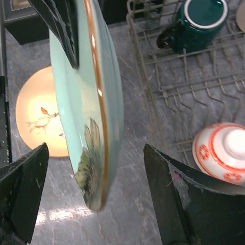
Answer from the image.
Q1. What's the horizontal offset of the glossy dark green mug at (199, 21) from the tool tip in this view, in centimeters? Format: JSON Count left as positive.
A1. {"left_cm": -17.7}

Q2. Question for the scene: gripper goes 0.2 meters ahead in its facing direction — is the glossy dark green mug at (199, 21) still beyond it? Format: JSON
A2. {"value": true}

